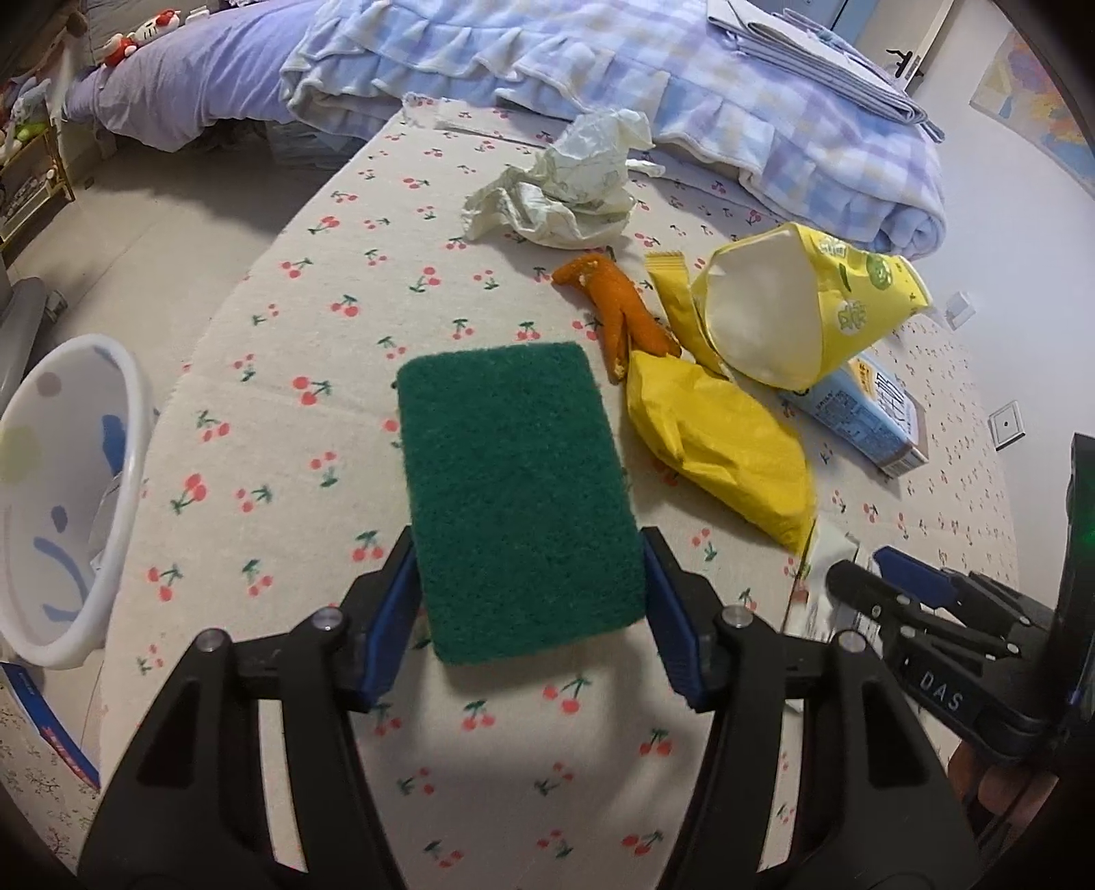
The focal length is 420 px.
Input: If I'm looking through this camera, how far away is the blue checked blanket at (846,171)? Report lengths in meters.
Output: 0.219 m
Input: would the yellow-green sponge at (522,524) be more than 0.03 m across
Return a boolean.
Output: true
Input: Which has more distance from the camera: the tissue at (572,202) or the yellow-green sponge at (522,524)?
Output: the tissue
